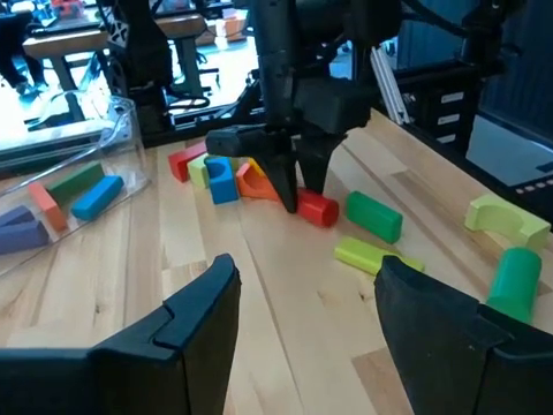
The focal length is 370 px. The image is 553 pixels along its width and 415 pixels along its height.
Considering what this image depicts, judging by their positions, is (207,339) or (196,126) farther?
(196,126)

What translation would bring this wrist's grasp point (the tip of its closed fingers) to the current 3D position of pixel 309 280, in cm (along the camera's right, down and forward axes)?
(2.0, 4.5, 22.4)

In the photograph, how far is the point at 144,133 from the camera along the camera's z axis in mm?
584

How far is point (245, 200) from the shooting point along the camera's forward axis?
447 millimetres

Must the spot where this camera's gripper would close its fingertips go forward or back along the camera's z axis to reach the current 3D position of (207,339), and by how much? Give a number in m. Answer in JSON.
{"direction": "back", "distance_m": 0.039}

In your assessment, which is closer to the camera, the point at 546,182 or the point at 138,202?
the point at 138,202

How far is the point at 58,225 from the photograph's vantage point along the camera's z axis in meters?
0.419

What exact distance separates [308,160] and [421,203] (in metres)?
0.131

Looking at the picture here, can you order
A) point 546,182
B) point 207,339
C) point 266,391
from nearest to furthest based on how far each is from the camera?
point 207,339 → point 266,391 → point 546,182

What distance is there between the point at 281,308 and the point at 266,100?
19.2cm

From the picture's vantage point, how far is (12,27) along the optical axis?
11.015 ft

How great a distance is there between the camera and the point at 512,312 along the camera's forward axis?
0.871 feet

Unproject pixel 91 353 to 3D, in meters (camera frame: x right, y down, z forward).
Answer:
(-0.018, 0.014, 0.035)

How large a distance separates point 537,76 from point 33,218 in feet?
8.038

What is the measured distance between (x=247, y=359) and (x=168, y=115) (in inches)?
17.36

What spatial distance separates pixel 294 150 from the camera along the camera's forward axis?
0.356 meters

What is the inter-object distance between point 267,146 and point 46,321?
0.820 ft

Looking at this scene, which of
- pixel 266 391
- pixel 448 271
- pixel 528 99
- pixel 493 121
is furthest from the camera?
pixel 493 121

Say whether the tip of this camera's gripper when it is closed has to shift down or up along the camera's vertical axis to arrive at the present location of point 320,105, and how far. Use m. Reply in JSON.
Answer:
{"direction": "up", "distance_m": 0.108}

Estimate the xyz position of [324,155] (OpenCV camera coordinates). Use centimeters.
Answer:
(5.0, -5.5, 39.4)

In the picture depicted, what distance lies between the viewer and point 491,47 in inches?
26.25

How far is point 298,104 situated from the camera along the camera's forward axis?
0.339m

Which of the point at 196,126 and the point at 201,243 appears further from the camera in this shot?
the point at 196,126

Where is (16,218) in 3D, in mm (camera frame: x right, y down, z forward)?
(-300, 13, 423)

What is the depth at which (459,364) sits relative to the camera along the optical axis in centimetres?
6.6

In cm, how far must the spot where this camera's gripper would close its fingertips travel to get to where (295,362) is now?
18.5

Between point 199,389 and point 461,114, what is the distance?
77.2 cm
